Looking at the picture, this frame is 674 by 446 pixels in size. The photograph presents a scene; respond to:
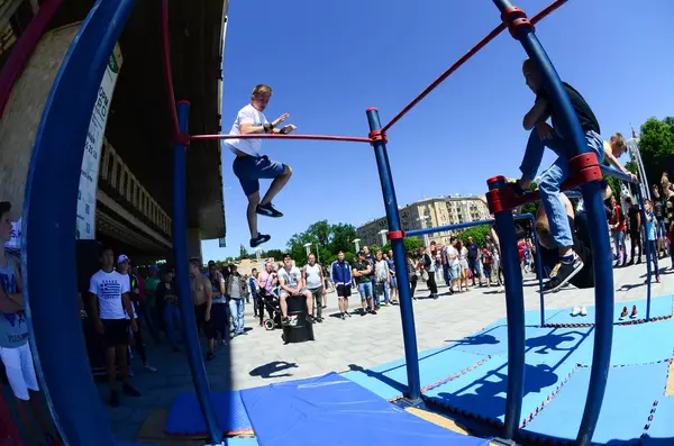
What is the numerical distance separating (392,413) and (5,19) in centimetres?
281

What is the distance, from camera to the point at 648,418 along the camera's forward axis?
2.03 m

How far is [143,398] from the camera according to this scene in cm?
388

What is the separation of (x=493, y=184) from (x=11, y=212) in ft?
7.61

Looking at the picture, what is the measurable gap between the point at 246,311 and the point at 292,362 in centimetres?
1066

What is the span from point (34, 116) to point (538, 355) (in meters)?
4.26

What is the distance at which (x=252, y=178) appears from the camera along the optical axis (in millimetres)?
3400

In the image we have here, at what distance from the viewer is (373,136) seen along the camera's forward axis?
327cm

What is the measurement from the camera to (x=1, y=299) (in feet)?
2.29

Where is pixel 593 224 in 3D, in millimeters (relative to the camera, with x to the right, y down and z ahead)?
(1155, 5, 1610)

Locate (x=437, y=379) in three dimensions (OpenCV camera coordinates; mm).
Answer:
(970, 1506, 3453)

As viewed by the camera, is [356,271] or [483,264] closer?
[356,271]

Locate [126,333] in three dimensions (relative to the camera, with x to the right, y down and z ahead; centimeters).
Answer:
(-205, 107, 349)

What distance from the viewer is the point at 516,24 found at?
1.80m

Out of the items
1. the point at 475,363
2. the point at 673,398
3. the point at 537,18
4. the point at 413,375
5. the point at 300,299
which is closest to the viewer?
the point at 537,18

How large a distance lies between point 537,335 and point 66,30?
536 cm

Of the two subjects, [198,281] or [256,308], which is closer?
[198,281]

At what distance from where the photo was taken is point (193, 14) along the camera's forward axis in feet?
20.1

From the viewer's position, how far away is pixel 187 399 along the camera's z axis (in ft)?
11.1

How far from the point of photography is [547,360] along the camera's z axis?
345 cm

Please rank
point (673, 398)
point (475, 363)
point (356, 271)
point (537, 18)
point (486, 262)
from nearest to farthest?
point (537, 18) → point (673, 398) → point (475, 363) → point (356, 271) → point (486, 262)

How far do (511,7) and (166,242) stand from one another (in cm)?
2047

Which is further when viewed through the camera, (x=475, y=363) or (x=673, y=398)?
(x=475, y=363)
